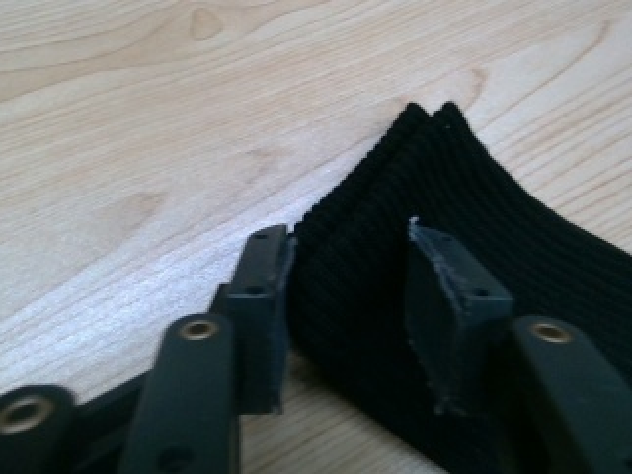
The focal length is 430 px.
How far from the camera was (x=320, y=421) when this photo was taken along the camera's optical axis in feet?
0.329

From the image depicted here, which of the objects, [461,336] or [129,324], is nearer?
[461,336]

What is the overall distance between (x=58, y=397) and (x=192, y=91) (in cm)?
10.4

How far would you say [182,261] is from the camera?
0.112 m

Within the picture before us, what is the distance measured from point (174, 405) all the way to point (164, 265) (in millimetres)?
64

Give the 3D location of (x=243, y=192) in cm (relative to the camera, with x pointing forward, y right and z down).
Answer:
(12.2, -2.1, -1.3)

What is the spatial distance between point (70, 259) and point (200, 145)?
4.8cm

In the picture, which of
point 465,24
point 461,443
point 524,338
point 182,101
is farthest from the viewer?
point 465,24

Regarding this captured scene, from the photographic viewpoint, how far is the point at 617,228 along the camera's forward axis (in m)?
0.131

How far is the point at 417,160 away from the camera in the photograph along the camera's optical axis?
0.107m

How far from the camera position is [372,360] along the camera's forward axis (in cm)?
9.0

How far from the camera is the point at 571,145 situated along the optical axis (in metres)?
0.142

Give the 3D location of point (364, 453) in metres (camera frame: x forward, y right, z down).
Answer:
(0.098, 0.011, 0.050)

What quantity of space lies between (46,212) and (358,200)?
0.084 meters

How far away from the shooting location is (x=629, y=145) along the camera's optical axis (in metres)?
0.145

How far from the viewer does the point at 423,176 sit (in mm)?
107

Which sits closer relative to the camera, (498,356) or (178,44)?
(498,356)

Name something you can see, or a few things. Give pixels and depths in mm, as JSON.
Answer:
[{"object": "cuff", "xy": [500, 198], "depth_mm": 111}]
